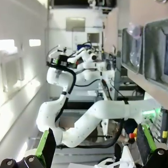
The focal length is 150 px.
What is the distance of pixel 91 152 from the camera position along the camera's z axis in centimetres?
354.3

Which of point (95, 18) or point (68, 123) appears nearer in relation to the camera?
point (68, 123)

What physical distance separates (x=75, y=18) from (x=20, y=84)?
3469 millimetres

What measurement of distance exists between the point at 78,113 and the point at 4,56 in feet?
10.537

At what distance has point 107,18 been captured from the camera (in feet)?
6.747

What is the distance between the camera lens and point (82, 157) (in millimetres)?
3394

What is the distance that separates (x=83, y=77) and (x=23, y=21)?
2.476 meters

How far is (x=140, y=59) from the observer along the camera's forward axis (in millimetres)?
629

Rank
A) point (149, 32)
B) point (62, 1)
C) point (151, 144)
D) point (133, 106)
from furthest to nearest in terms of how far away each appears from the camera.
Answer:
1. point (62, 1)
2. point (133, 106)
3. point (149, 32)
4. point (151, 144)

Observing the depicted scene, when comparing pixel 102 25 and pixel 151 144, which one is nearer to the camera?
pixel 151 144

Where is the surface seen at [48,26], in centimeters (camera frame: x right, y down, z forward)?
(-136.8, -222.1, 552.0)

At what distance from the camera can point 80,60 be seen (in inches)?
77.99

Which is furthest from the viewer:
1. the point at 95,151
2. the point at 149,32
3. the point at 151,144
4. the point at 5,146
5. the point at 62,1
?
the point at 62,1

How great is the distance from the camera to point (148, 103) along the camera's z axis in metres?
0.886

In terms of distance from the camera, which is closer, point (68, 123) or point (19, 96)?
point (19, 96)

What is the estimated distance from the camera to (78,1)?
17.293ft

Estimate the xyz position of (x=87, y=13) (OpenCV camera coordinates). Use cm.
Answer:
(10.9, -265.8, 533.1)

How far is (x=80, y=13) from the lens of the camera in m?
5.351

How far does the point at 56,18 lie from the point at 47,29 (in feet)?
1.859

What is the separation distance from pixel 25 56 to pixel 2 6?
144.8 centimetres

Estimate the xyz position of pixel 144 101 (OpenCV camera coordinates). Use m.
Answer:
(0.380, 0.106, 0.909)

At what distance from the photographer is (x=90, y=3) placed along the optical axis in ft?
15.007

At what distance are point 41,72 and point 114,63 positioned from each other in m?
3.495
